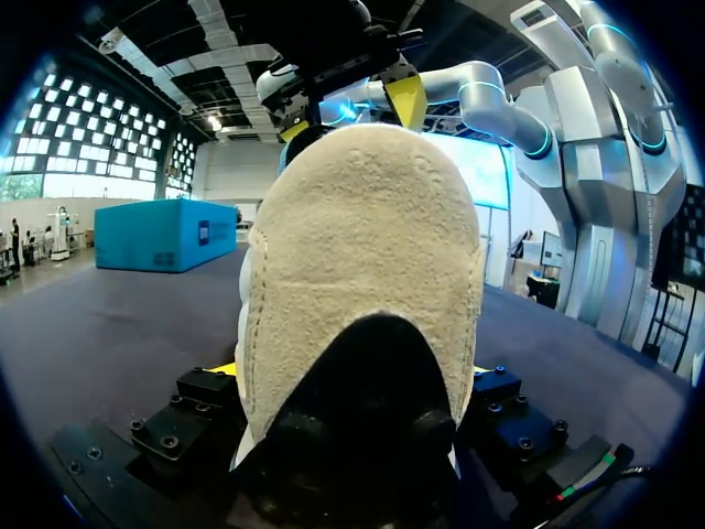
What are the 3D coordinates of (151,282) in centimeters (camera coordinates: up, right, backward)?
(-2.0, -32.2, -27.6)

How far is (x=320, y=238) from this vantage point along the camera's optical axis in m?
0.053

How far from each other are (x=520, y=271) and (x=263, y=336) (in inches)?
123.69

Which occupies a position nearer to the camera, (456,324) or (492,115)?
(456,324)

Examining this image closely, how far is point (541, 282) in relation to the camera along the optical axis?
1.778 metres

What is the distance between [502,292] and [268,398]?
0.479 metres

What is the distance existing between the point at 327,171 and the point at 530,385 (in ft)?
0.617

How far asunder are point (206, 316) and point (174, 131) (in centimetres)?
709.1

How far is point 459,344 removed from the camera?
0.053 m

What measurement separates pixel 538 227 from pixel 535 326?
3.010 metres

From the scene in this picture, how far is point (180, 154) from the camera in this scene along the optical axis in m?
4.711

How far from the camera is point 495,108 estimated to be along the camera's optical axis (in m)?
0.349

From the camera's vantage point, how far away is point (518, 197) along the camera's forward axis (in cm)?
250.4

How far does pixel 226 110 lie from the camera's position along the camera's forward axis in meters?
4.348

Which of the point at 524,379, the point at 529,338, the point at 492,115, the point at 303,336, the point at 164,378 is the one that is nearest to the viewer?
the point at 303,336

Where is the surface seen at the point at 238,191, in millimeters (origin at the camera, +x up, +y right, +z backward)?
(2192, -3094, -5692)

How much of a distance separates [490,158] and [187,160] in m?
7.347

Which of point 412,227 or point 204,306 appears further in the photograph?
point 204,306

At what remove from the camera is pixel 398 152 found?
5.4 centimetres

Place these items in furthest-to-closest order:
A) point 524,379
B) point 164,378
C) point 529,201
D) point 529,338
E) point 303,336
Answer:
point 529,201, point 529,338, point 524,379, point 164,378, point 303,336

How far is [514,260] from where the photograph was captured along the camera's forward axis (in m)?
2.457

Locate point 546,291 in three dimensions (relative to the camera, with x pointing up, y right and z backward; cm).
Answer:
(-21.7, 200.1, -173.1)
